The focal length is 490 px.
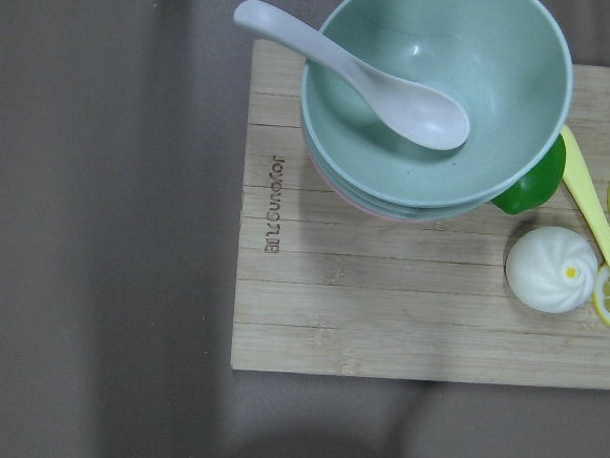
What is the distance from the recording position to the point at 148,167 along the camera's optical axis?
0.361 m

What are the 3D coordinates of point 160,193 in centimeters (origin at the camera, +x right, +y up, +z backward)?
(-10.8, 2.6, -36.1)

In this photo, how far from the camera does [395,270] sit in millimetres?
357

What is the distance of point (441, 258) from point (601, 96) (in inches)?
6.86

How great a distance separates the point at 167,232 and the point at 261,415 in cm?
15.2

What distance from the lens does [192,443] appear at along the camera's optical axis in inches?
14.07

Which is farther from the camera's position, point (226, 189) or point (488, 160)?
point (226, 189)

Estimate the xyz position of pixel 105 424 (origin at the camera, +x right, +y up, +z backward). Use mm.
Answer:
(-146, -143, -356)

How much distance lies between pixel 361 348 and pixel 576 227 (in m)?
0.184

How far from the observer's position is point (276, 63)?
35.6 cm

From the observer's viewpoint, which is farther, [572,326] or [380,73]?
[572,326]

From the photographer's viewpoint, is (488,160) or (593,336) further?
(593,336)

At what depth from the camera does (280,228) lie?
35.4cm

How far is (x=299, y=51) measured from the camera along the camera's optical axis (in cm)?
26.0

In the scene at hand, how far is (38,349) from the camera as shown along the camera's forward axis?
35.6cm

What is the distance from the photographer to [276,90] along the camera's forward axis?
0.355 meters

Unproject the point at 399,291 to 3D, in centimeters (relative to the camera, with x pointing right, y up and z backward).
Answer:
(6.9, -4.6, -35.6)

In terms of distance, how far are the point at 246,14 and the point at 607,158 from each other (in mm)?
287

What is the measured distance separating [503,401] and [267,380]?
17.7 centimetres

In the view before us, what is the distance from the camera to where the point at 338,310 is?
1.161ft

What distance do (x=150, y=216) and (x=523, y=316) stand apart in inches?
11.24
